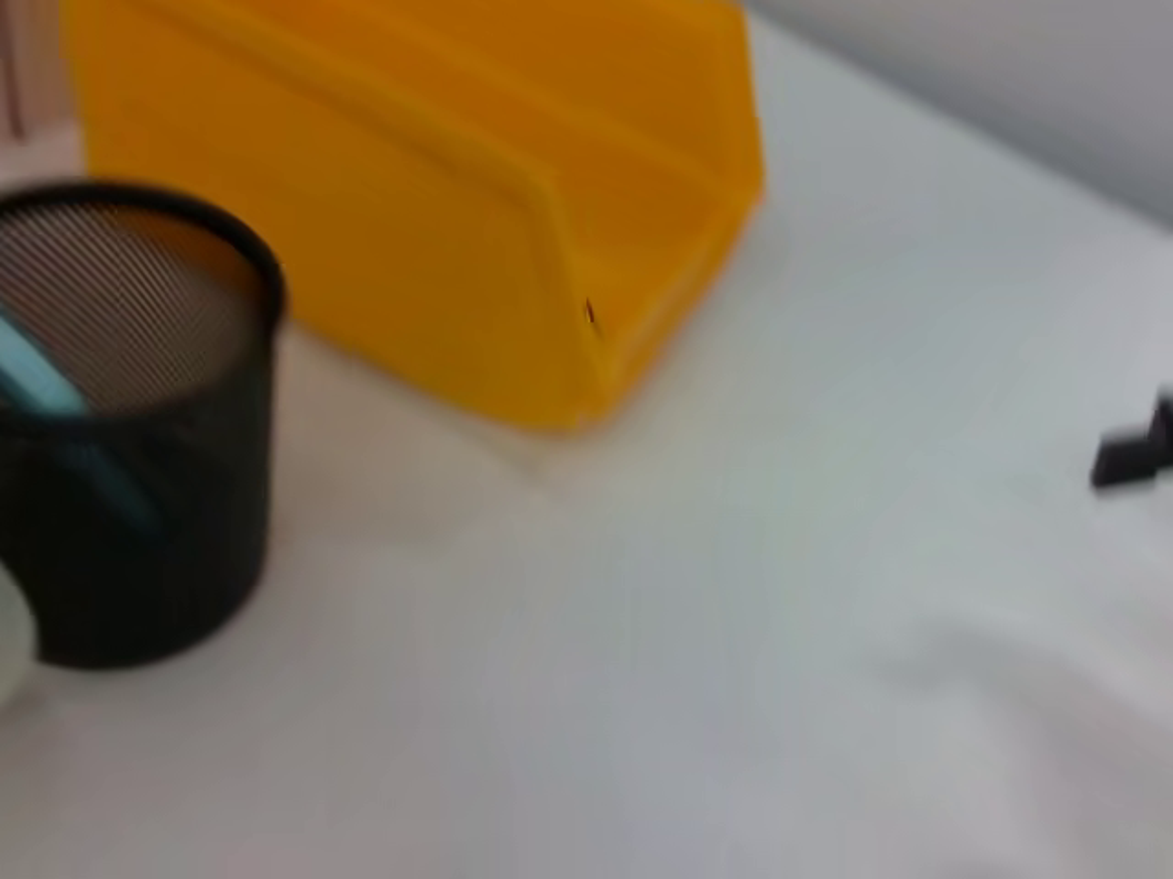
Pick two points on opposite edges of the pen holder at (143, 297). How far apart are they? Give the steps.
Physical span ≈ 12.0 cm
Opposite edges: (142, 187), (142, 663)
Span in the image = 663 − 187 = 476 px
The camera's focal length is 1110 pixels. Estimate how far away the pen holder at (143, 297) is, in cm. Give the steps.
Distance from the camera = focal length × physical span ÷ span in the image = 1110 × 12.0 ÷ 476 = 28.0 cm
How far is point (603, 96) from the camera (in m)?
0.410
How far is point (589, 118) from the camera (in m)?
0.417
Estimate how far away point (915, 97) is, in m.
0.585
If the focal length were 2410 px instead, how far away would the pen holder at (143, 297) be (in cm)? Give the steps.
Distance from the camera = focal length × physical span ÷ span in the image = 2410 × 12.0 ÷ 476 = 60.8 cm
